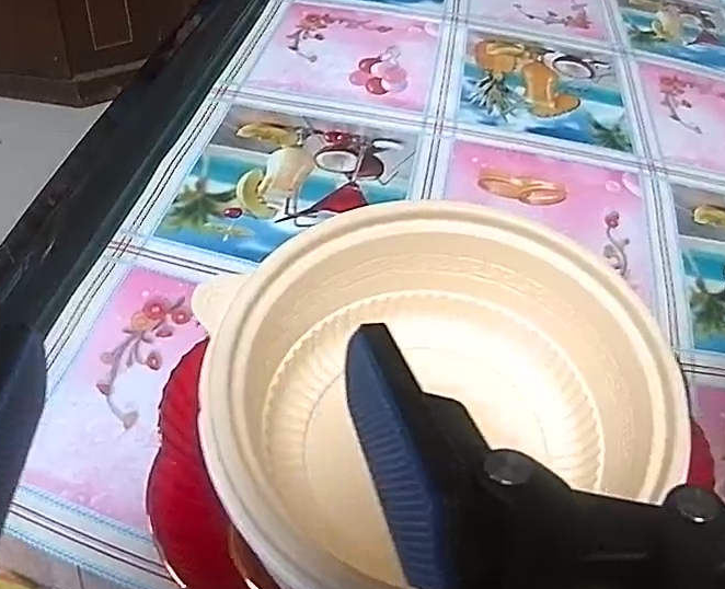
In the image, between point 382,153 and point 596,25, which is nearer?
point 382,153

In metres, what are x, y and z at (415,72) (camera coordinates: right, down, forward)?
(0.038, -0.140, 0.420)

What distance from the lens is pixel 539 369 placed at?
0.753ft

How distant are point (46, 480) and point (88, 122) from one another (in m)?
1.409

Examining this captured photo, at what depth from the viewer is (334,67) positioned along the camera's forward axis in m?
0.416

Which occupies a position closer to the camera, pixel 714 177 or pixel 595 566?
pixel 595 566

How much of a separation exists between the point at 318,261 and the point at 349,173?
15.7cm

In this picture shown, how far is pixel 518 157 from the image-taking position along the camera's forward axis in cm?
37.5

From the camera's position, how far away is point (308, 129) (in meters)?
0.373

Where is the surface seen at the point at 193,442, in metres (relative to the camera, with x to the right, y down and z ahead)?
(-0.051, 0.048, 0.207)

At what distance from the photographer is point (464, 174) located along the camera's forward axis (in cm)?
36.0

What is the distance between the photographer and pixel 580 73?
0.441 m

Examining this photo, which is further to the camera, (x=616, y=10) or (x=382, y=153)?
(x=616, y=10)

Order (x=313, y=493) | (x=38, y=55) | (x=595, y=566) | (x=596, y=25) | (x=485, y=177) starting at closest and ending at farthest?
(x=595, y=566), (x=313, y=493), (x=485, y=177), (x=596, y=25), (x=38, y=55)

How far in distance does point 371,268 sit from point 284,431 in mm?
59

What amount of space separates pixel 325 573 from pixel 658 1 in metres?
0.577

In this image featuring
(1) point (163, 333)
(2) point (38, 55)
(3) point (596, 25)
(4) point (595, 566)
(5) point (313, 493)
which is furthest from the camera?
(2) point (38, 55)

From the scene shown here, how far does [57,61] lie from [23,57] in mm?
96

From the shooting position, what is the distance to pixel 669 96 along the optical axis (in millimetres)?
432

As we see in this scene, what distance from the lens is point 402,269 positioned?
22.5cm

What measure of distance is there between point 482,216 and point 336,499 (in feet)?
0.333

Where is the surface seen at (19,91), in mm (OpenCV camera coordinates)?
(-847, -493, 1463)

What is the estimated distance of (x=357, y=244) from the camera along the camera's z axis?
0.698 ft
